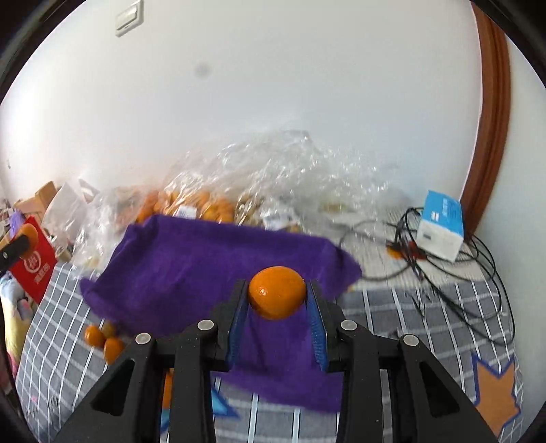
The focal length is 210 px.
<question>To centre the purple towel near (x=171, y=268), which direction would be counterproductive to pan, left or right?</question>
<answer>Right</answer>
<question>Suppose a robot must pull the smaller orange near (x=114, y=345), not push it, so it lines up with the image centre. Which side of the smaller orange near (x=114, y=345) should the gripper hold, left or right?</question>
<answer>Right</answer>
